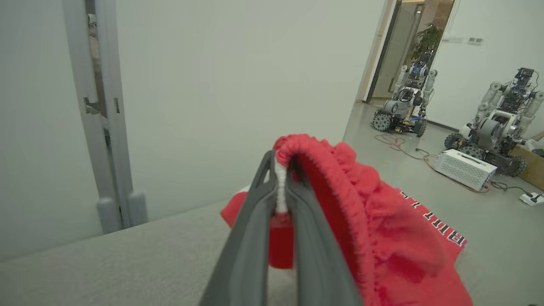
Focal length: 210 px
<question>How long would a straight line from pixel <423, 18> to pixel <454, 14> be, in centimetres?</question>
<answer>63.0 cm</answer>
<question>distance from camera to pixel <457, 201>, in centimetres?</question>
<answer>130.1 cm</answer>
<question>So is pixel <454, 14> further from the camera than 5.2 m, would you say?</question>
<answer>No</answer>
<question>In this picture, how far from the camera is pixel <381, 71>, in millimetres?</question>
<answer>4037 mm</answer>
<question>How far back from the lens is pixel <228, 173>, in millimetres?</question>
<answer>738 mm</answer>
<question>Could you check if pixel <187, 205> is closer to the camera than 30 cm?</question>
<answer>No</answer>
